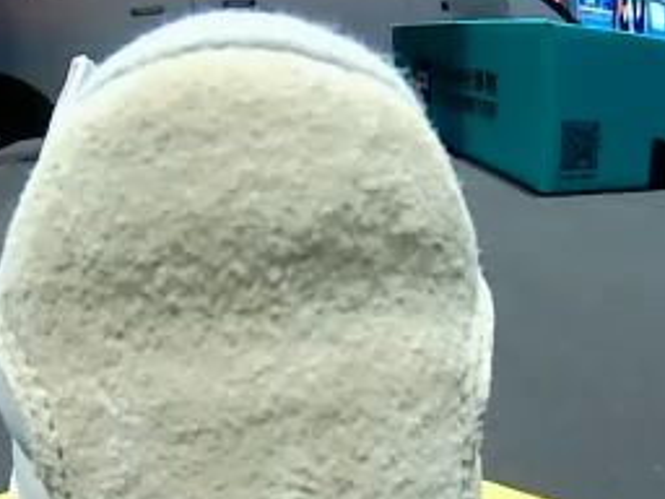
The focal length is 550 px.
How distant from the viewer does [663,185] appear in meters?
0.453

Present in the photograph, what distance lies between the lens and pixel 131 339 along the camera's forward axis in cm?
4.6

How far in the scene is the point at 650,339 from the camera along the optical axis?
0.222m

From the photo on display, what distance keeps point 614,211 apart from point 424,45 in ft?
1.055

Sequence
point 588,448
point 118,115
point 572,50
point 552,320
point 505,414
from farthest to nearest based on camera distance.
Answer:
point 572,50
point 552,320
point 505,414
point 588,448
point 118,115

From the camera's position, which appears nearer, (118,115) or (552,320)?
(118,115)

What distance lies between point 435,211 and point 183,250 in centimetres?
2.3

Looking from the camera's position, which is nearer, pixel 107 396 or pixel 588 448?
pixel 107 396

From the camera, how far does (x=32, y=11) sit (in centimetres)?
213.5

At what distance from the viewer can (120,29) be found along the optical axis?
89.63 inches

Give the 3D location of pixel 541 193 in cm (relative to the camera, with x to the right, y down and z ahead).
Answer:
(17.2, -4.7, 43.0)

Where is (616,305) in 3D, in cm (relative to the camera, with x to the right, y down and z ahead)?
(14.6, 2.6, 25.3)

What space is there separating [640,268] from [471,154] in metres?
0.271

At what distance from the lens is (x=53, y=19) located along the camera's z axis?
85.57 inches

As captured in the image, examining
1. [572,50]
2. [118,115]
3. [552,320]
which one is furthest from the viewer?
[572,50]

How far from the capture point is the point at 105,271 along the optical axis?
0.045 metres

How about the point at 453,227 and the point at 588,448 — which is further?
the point at 588,448

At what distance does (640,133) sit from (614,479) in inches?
14.86

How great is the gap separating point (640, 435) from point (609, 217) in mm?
253

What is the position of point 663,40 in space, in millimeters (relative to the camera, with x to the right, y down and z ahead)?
(299, -188, 402)

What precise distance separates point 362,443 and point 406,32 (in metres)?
0.680

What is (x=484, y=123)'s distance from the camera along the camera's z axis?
19.88 inches

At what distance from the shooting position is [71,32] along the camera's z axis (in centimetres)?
221.4
